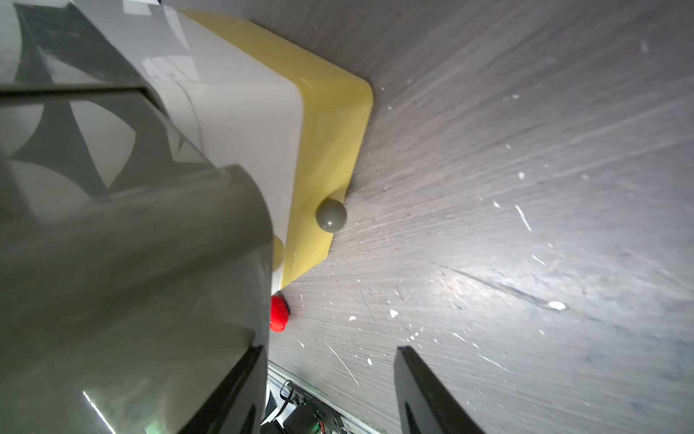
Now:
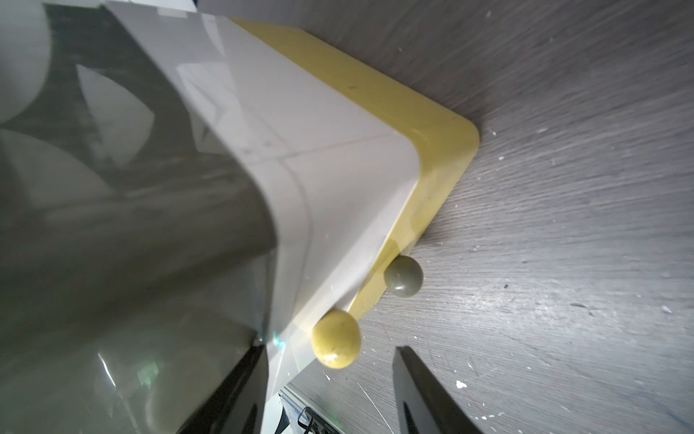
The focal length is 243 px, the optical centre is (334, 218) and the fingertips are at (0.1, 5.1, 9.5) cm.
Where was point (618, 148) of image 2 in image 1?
[452, 87]
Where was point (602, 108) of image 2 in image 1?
[439, 58]
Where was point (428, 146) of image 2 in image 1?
[311, 91]
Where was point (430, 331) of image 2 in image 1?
[367, 271]
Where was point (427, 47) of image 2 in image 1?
[332, 25]
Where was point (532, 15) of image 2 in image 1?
out of view
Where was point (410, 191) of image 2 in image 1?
[300, 125]
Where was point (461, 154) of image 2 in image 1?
[353, 104]
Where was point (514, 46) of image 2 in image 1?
[384, 18]
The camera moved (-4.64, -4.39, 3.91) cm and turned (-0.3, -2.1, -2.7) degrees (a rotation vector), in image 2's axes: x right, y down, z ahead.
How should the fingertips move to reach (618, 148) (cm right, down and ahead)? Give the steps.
Same point in image 1: (452, 87)
Lens distortion: small
With the camera's turn undone = (452, 87) rotated by (0.3, 2.1, 2.7) degrees = (470, 89)
Shift in x = 470 - 618 = -148 px
Pixels from centre = 470 - 334 = 136 px
Depth = (focal length × move right - pixels from centre × move ahead) / shift = (243 × (-4.64) - 136 × 3.91) / (-148) = (-1127.52 - 531.76) / (-148) = -1659.28 / (-148) = 11.2 cm
Right of the camera ≈ 13.1 cm
Down from the camera ≈ -3.0 cm
Offset = (right, down, depth) - fingertips = (13.1, -3.0, 11.2) - (0.1, 5.1, 9.5) = (13.0, -8.1, 1.7) cm
Between the fingers? no
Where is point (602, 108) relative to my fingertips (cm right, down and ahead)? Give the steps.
Same point in image 1: (439, 58)
Lens distortion: small
With the camera's turn undone = (439, 58) rotated by (0.3, 2.1, 2.7) degrees = (458, 59)
Shift in x = 458 - 602 = -144 px
Pixels from centre = 458 - 334 = 124 px
Depth = (focal length × move right - pixels from centre × move ahead) / shift = (243 × (-4.64) - 124 × 3.91) / (-144) = (-1127.52 - 484.84) / (-144) = -1612.36 / (-144) = 11.2 cm
Right of the camera ≈ 12.4 cm
Down from the camera ≈ -4.7 cm
Offset = (right, down, depth) - fingertips = (12.4, -4.7, 11.2) - (0.1, 5.1, 9.5) = (12.3, -9.8, 1.7) cm
Between the fingers? no
